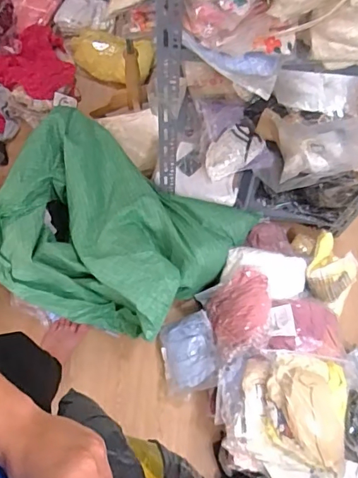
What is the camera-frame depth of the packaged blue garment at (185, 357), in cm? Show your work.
Opposite edges: (182, 318), (199, 390)
Actual size across the line of sight ≈ 21.2 cm
Apparent size = √((199 − 182)² + (390 − 318)²) = 74 px
Focal length ≈ 470 px
Distance from the camera = focal length × actual size / apparent size = 470 × 21.2 / 74 = 134.6 cm
